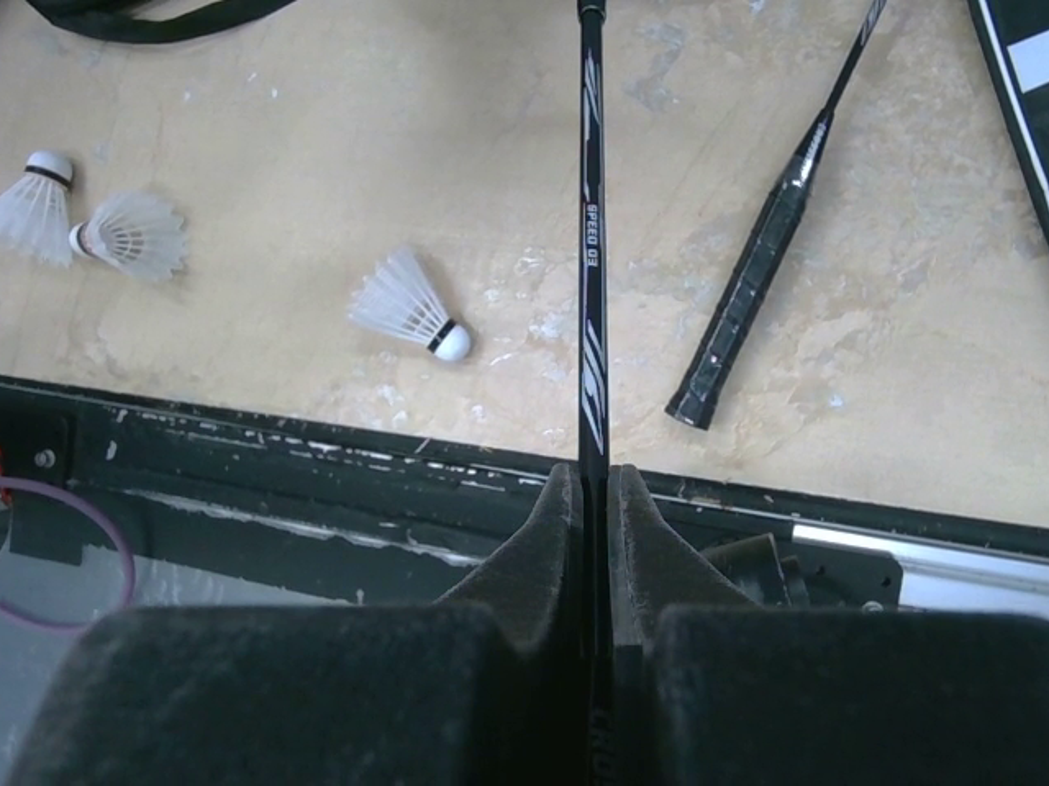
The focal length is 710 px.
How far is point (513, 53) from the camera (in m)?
0.473
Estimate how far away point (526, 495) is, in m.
0.486
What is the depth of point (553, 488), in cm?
12.7
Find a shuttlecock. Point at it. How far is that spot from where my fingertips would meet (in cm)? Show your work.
Where the fingertips would meet: pixel (597, 477), depth ≈ 15.0 cm
Shuttlecock: pixel (25, 221), depth ≈ 50.6 cm
Forward = object depth - fingertip depth = 50.6 - 15.0 = 35.6 cm
Right of the fingertips ≈ -41.6 cm
Down from the fingertips ≈ -14.7 cm
Distance = √(forward² + right² + down²) = √(35.6² + (-41.6)² + (-14.7)²) = 56.7 cm
